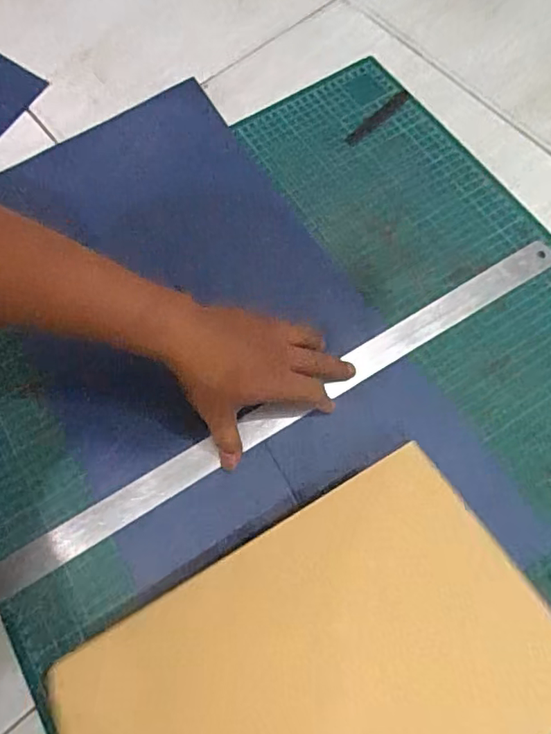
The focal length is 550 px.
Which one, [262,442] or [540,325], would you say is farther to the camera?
[540,325]

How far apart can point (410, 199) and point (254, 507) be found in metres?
0.340

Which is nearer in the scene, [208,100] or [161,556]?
[161,556]

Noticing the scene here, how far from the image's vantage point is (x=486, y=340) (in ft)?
1.719

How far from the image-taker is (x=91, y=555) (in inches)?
17.53

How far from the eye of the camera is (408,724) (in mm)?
348

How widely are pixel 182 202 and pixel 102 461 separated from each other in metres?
0.267

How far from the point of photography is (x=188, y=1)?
2.066ft

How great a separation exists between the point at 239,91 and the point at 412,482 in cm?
47.2

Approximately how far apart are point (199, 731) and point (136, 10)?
726 mm

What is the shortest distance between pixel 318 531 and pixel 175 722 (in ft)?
0.492

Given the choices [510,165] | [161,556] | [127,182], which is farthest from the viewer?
[510,165]

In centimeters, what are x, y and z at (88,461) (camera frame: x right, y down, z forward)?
(-16.4, 7.9, 46.4)

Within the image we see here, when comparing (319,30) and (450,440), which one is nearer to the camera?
(450,440)

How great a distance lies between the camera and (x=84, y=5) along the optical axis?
23.98 inches

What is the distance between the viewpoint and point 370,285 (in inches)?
21.06

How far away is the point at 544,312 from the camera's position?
1.764ft

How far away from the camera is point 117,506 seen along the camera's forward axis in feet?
1.497

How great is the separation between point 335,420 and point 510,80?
432 millimetres

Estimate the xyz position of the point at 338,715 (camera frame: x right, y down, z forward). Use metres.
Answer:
(0.033, 0.204, 0.356)

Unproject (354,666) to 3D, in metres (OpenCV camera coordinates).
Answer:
(0.044, 0.181, 0.365)

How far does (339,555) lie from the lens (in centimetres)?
38.9

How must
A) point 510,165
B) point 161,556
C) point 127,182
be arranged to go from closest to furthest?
point 161,556
point 127,182
point 510,165
